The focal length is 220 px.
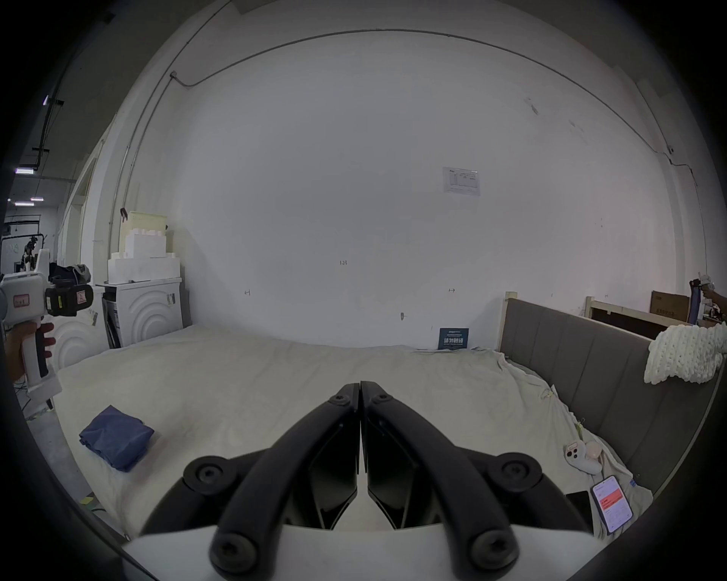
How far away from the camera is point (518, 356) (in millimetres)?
812

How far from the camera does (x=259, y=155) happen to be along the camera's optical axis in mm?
1173

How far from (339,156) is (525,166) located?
1.22 m

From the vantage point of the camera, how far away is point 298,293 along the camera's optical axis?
1237mm

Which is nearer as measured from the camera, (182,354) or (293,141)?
(182,354)

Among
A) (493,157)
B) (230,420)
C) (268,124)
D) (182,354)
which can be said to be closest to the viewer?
(230,420)

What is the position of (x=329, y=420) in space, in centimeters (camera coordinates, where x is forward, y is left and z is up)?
(7.0, 1.3, -4.8)

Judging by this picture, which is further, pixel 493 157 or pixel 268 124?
pixel 268 124

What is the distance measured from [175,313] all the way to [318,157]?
1474mm

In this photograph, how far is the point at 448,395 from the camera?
65.5cm

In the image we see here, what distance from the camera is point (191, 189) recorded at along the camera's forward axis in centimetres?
126.3

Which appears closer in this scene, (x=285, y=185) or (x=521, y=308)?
(x=521, y=308)

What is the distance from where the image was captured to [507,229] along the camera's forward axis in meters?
1.07

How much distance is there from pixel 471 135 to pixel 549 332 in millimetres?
1217

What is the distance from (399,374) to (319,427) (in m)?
0.84

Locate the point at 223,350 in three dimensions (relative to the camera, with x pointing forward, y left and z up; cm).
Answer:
(92.9, 72.4, -30.3)

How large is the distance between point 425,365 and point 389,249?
2.074 ft

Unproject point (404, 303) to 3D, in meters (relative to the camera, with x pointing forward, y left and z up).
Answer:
(1.180, -0.223, -0.067)

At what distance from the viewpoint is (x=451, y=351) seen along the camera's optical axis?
3.519ft

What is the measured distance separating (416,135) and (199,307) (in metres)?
1.94

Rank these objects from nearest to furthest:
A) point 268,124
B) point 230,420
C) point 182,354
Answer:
point 230,420 → point 182,354 → point 268,124

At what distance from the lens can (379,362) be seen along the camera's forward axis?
3.160 ft

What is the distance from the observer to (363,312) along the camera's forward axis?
1.21 metres
